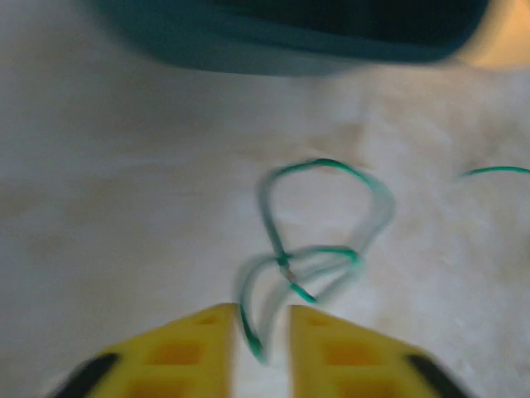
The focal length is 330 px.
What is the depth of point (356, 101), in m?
0.180
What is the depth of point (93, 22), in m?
0.116
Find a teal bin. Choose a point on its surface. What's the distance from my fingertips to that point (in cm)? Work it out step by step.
Where the fingertips would meet: at (262, 320), depth ≈ 9.4 cm
Teal bin: at (287, 37), depth ≈ 8.2 cm
Ahead = object depth - fingertip depth = 8.2 - 9.4 = -1.2 cm
Right of the fingertips ≈ 0.6 cm
Down from the fingertips ≈ -7.6 cm
Straight-line distance = √(ahead² + right² + down²) = √((-1.2)² + 0.6² + (-7.6)²) = 7.7 cm
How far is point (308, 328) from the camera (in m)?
0.075
